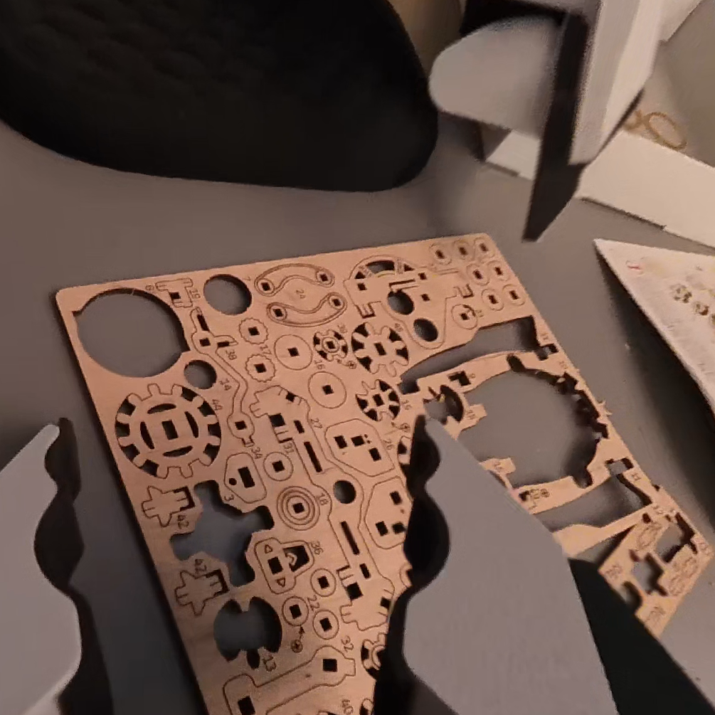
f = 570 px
The depth of the point at (60, 121) is 183 millimeters.
Relative to the camera, the point at (101, 390) sits at a depth of 150 millimeters.
The camera is separated from the point at (633, 148) by 302 millimeters.
The distance between the lens and the point at (664, 704) is 69 millimeters.
The distance from the camera to the point at (364, 447) comes out to 183 millimeters.
The distance from the camera to the point at (247, 483) is 157 millimeters.
